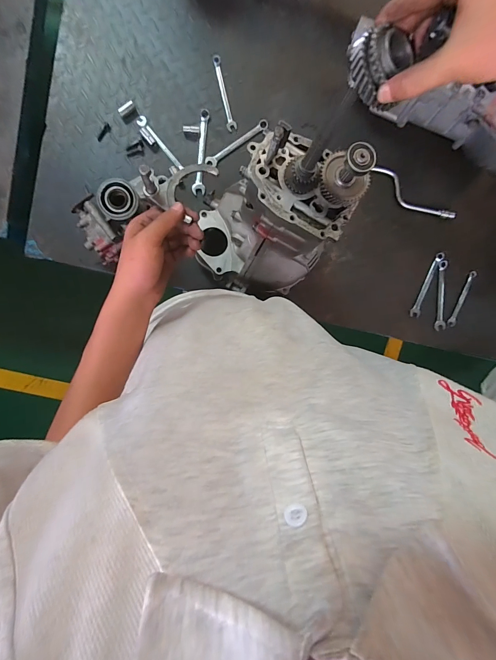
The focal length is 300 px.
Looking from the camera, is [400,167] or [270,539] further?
[400,167]

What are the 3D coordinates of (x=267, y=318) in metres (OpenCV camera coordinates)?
(0.022, -0.014, 0.348)

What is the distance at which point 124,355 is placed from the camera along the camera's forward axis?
13.75 inches

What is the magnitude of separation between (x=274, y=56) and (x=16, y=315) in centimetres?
141.8

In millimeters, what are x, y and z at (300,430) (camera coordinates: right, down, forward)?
(36, 69, 204)

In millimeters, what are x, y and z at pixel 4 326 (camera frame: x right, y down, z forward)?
(-1086, -18, 1331)

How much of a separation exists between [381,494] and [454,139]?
899 millimetres

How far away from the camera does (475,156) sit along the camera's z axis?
2.396 feet

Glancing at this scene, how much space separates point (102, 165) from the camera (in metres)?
0.699

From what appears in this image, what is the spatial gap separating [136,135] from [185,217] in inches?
20.10

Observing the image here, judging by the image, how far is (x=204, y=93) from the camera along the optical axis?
27.76 inches

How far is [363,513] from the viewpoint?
0.529 ft

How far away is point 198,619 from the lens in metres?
0.122

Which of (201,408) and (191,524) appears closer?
(191,524)

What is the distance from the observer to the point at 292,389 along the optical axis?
0.240m

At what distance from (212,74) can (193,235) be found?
1.957ft

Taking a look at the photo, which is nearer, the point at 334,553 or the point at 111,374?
the point at 334,553

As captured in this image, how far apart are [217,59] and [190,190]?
0.989ft

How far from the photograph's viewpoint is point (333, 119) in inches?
29.00

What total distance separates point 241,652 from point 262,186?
484mm

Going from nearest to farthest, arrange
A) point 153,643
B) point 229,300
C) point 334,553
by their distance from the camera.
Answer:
point 153,643, point 334,553, point 229,300

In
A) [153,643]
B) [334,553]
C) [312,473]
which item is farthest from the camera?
[312,473]

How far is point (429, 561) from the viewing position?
137mm
